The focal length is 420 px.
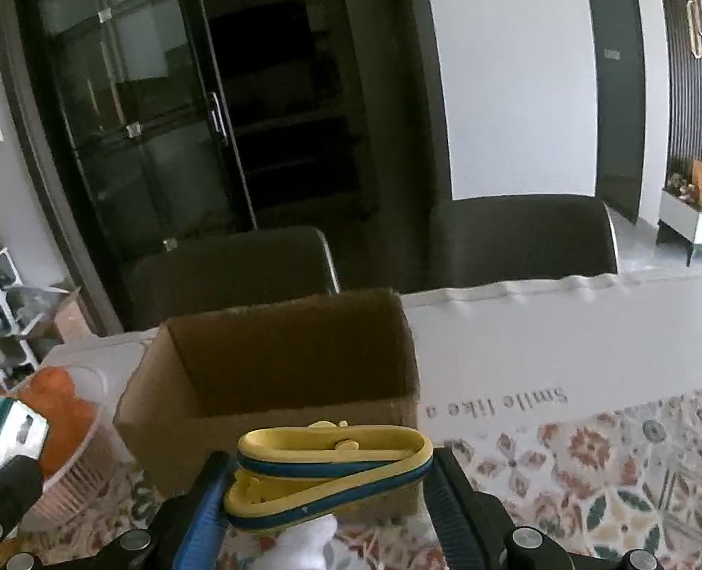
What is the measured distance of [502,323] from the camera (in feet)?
1.83

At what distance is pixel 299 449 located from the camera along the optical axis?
4.21 inches

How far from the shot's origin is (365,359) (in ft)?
1.34

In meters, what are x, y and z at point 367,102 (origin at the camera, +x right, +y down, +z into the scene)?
(0.067, -0.683, 1.443)

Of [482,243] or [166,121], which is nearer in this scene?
[482,243]

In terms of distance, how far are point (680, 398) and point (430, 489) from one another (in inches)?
18.97

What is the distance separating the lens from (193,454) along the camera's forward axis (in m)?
0.27

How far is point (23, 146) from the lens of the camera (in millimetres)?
1204

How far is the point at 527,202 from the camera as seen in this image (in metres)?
0.69

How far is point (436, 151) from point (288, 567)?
4.316 feet

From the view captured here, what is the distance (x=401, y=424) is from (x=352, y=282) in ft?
5.05

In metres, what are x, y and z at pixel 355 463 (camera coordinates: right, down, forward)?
(0.001, 0.045, 0.099)

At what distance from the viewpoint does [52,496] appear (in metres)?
0.31

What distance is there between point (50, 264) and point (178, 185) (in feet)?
2.27

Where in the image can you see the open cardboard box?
[270, 407]

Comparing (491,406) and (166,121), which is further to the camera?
(166,121)

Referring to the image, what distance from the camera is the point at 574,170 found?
4.479 feet
